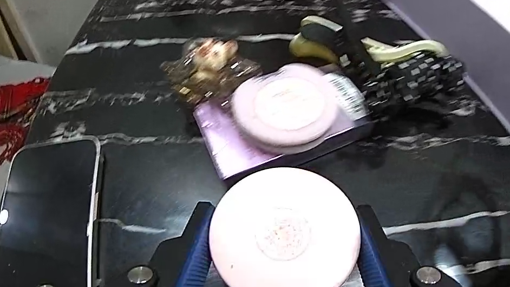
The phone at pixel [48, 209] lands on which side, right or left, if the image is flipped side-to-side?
right

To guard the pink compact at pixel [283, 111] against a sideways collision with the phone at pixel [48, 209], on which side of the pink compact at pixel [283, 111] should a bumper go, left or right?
left

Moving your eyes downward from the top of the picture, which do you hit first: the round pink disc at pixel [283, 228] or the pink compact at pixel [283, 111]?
the pink compact

